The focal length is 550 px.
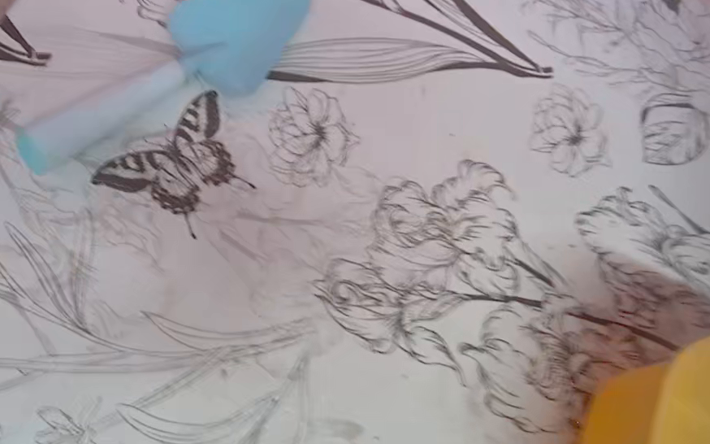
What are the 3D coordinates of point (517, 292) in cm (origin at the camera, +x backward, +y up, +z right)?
(-35.0, -3.8, 8.9)

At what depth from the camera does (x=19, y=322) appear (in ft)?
0.809

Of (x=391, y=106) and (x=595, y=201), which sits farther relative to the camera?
(x=595, y=201)

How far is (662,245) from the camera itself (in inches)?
15.61

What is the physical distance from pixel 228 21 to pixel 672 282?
0.311 m

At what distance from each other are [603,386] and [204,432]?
21.5 cm

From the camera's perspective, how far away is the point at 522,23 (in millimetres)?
423

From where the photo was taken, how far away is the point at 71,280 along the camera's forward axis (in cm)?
26.2

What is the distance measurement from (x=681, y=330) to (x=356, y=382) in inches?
8.13

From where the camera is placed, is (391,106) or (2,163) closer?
(2,163)

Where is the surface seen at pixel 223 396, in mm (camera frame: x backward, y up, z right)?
(-272, -82, -68)

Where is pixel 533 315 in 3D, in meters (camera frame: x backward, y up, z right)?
(-0.349, -0.049, 0.097)

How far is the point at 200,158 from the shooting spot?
1.009ft

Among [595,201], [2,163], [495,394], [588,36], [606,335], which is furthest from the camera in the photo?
[588,36]

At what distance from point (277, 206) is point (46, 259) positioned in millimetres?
130

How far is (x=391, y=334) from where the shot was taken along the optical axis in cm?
31.5

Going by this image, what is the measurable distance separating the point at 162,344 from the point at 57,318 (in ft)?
0.179

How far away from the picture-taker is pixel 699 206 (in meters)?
0.417

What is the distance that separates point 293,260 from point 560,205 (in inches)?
7.00

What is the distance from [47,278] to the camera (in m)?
0.258

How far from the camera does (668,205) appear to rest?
0.409m

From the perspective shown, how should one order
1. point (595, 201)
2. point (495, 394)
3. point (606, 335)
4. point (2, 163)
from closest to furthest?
1. point (2, 163)
2. point (495, 394)
3. point (606, 335)
4. point (595, 201)

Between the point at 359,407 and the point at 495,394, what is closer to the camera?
the point at 359,407
